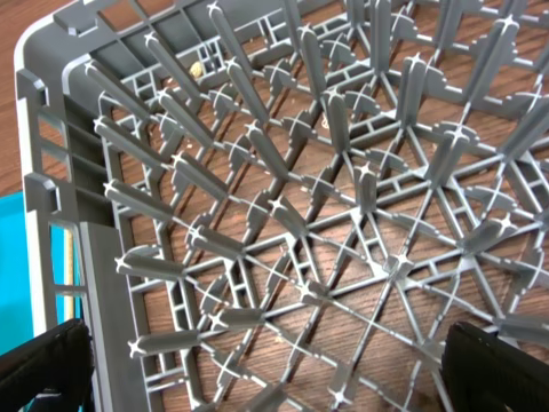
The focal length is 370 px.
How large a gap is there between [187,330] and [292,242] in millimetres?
102

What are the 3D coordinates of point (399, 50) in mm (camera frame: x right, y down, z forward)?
(108, -134, 320)

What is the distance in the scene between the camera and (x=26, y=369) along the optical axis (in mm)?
70

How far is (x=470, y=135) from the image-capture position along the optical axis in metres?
0.27

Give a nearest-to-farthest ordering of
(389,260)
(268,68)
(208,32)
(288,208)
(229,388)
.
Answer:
(288,208)
(389,260)
(229,388)
(268,68)
(208,32)

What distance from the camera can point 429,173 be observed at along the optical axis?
0.872ft

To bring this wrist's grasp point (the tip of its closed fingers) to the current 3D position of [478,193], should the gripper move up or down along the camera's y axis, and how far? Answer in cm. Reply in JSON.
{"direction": "up", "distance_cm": 4.3}

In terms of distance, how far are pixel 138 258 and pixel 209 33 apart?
0.753 feet

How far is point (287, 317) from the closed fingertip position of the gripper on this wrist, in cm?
19.5

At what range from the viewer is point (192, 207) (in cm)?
32.9

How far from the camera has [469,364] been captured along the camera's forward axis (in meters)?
0.09

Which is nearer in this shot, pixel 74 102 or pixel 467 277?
pixel 467 277

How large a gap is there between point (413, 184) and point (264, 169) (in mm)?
120

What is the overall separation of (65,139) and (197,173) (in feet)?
0.45

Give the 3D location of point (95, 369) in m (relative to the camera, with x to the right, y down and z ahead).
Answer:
(-0.120, 0.110, 0.246)

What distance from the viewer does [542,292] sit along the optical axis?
0.25 m

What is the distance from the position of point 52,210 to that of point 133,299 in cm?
9.5

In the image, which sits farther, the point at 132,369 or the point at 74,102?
the point at 74,102

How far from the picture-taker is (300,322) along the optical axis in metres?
0.28

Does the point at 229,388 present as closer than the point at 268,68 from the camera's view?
Yes

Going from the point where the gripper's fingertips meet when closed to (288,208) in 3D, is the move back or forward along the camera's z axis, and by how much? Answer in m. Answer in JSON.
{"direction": "forward", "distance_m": 0.130}

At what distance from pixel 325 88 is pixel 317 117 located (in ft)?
0.10

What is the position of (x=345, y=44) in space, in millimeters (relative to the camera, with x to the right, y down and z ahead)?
(61, -139, 318)

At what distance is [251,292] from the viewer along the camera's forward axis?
0.29 metres

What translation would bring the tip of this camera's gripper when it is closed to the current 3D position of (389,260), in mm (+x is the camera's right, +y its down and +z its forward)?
(79, 2, 156)

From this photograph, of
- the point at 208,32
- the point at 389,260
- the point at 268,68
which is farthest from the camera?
the point at 208,32

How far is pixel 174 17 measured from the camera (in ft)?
1.08
